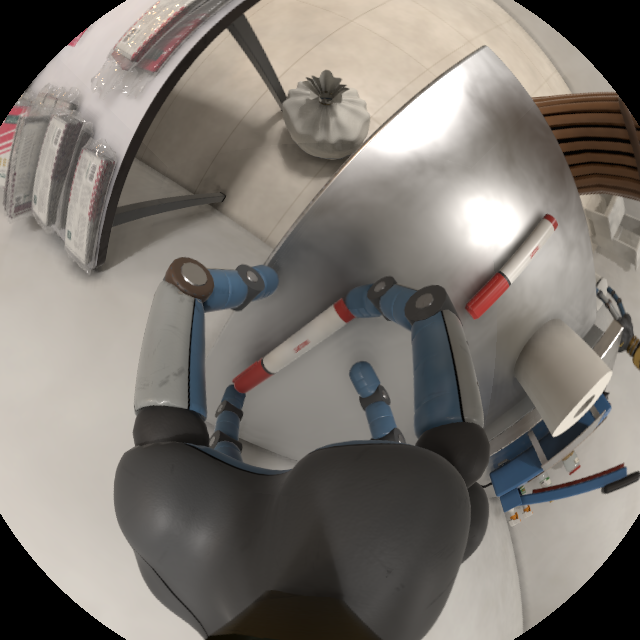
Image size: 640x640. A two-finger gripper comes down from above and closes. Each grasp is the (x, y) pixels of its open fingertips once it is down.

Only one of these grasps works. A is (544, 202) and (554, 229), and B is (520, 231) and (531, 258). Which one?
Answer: B

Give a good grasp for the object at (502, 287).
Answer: [[493, 252], [519, 278]]

